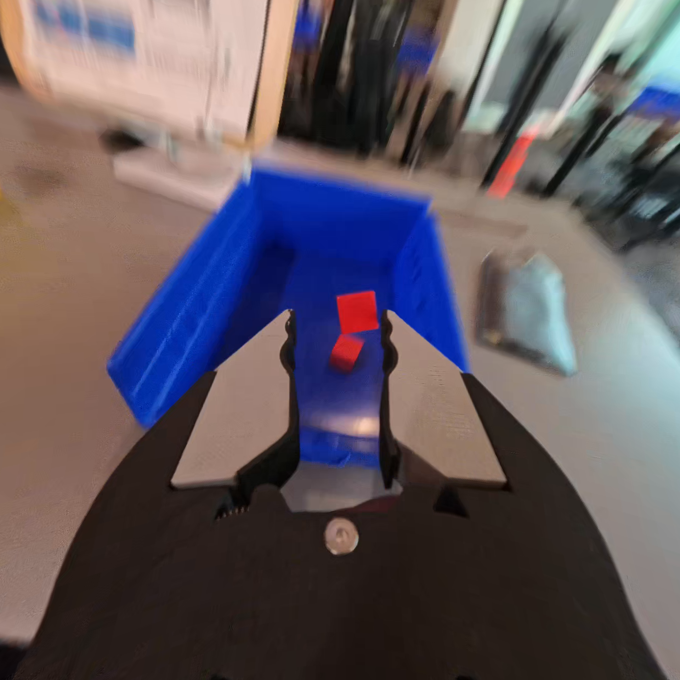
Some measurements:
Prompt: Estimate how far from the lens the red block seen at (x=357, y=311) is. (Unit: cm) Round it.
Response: 15 cm

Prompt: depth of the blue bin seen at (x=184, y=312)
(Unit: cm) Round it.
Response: 22 cm

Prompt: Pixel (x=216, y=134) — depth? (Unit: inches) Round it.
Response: 13 in

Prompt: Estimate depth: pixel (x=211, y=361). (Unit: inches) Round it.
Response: 11 in

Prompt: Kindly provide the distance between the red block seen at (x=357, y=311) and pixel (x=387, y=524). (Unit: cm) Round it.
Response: 11 cm

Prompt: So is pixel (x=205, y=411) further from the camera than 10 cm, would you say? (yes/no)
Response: no

